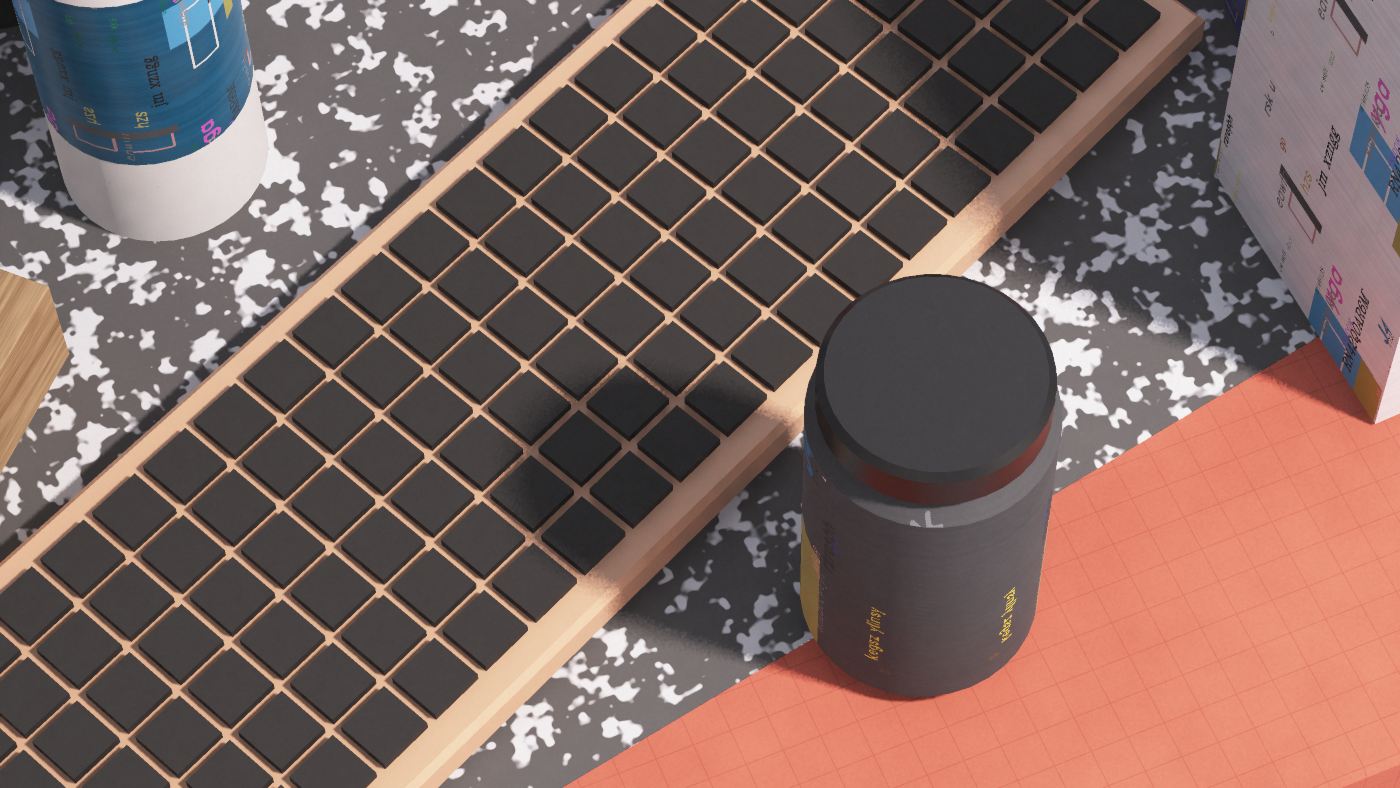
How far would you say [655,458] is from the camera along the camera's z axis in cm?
105.2

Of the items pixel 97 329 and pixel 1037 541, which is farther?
pixel 97 329

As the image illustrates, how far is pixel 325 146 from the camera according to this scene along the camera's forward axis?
1.123m

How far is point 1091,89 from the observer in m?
1.113

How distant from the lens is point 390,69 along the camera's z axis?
44.74 inches

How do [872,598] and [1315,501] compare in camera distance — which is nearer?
[872,598]

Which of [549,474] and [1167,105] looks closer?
[549,474]

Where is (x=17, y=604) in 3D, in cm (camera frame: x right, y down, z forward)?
(-18.2, 5.6, 103.2)

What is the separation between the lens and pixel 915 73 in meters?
1.113

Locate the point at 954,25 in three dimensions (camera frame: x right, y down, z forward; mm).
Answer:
(74, -107, 1121)

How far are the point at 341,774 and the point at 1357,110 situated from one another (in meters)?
0.314

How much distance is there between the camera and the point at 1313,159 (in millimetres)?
1040

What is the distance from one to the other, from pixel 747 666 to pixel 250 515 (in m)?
0.140

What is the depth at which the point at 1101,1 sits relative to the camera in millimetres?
1125

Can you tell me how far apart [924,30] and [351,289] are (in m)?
0.184

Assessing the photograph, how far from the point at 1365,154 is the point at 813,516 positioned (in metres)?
0.173

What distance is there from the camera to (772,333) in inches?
42.15
